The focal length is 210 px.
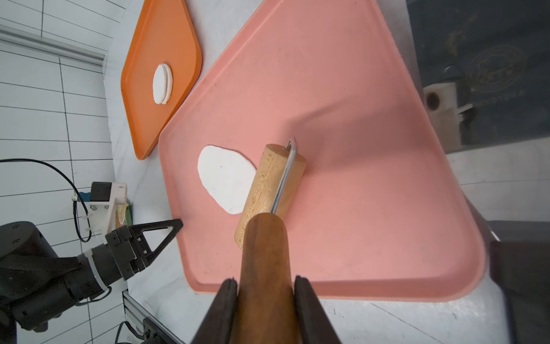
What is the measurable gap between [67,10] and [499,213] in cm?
85.2

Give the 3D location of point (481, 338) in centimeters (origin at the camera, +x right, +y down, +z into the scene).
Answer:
(13.0, 9.8, 13.4)

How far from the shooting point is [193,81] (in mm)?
319

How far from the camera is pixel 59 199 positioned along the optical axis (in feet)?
1.836

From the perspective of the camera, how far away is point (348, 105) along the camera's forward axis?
0.579 feet

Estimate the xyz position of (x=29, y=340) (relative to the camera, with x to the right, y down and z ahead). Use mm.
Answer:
(-617, 395, 491)

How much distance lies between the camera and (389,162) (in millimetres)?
160

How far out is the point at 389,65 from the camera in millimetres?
156

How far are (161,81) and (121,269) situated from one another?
29.3 cm

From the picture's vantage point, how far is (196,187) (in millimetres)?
334

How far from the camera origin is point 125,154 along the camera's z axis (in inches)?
22.24

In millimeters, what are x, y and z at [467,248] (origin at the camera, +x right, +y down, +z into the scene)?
(121, 45, 134)

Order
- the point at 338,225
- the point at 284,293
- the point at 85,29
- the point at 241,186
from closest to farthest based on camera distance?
the point at 284,293, the point at 338,225, the point at 241,186, the point at 85,29

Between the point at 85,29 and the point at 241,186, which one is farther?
the point at 85,29

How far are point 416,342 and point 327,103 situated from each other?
7.41 inches

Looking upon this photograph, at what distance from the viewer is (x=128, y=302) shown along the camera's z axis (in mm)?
601

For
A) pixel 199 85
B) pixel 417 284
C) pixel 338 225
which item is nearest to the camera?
pixel 417 284

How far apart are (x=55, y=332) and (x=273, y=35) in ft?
2.792

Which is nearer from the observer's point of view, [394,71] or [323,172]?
[394,71]

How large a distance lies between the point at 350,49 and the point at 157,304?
1.912 feet

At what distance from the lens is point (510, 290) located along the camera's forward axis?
0.407ft

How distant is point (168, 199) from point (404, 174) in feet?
1.207
